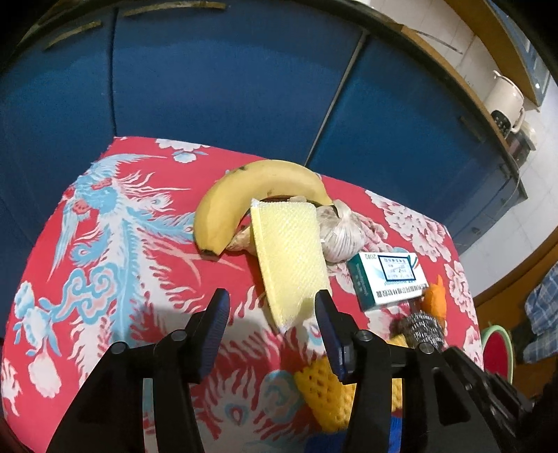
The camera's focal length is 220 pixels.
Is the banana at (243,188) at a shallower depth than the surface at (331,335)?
nope
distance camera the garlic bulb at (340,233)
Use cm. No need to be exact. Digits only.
17
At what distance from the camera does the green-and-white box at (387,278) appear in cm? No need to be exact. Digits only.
17
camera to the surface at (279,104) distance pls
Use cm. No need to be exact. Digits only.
30
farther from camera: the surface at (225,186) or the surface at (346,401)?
surface at (225,186)
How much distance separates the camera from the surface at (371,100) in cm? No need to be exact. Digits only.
30
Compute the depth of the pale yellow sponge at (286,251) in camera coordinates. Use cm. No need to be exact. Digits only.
15
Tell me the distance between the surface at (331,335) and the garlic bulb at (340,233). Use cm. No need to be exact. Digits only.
10
